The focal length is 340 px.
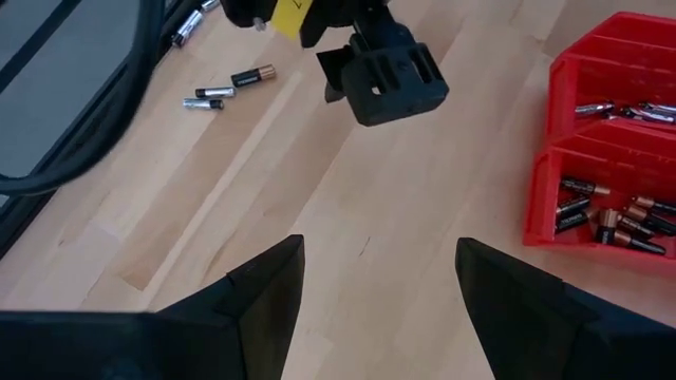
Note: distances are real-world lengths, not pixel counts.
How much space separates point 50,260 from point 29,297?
1.52 inches

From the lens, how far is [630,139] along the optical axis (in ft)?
0.90

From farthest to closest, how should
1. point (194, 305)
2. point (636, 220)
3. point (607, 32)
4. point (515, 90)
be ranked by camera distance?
point (515, 90) > point (636, 220) > point (607, 32) > point (194, 305)

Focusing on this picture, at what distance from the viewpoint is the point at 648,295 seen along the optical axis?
0.33 metres

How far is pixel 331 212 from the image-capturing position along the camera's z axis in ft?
1.16

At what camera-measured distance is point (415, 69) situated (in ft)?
0.60

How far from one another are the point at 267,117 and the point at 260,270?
0.32m

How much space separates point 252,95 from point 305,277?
0.21 m

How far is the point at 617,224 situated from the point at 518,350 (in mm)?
348

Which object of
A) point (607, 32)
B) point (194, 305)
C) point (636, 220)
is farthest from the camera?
point (636, 220)

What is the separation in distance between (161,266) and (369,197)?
0.22 metres

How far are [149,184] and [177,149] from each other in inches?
1.87

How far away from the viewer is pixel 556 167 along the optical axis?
1.018 feet

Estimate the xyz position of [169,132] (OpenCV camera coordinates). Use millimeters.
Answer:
(-191, -68, 378)

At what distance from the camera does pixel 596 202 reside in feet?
1.13

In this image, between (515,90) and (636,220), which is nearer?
(636,220)

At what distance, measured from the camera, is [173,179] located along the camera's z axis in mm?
365

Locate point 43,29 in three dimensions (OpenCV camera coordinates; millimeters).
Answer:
(-1225, -679, 1397)

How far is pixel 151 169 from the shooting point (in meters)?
0.37

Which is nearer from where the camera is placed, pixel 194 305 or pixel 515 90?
pixel 194 305

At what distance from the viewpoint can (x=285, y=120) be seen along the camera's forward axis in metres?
0.38

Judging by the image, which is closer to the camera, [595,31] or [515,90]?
[595,31]

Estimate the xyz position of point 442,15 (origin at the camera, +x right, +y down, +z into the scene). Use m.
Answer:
(0.121, -0.215, 0.408)
